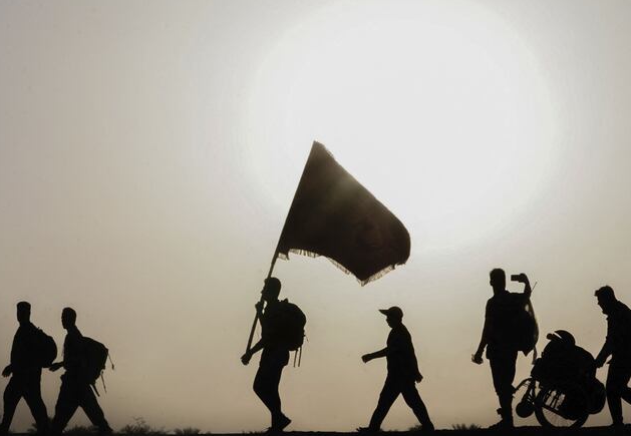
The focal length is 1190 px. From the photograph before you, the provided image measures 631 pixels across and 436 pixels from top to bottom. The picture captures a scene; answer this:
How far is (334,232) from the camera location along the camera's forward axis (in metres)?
16.6

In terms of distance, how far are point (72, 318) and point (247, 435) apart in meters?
4.08

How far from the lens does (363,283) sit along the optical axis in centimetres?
1658

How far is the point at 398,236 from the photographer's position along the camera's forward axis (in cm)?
1660

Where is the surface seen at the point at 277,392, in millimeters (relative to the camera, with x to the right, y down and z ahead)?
(-490, 2243, 15213)

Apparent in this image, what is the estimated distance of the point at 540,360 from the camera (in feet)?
53.5

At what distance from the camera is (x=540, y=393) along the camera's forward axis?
16182 mm

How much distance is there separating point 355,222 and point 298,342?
7.11 ft

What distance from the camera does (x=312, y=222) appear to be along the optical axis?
652 inches

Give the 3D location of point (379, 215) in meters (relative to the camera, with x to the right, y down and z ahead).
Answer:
(0.90, -0.03, 16.65)

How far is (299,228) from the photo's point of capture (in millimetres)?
16498

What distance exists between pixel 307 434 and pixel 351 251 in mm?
3262

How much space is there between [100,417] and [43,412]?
32.7 inches

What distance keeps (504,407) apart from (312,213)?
12.2 ft

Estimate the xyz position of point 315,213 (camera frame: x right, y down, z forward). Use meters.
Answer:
(0.00, -0.06, 16.60)

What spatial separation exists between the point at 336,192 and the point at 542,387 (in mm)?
3892

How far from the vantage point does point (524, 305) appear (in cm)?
1565

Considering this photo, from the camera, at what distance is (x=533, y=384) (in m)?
16.3
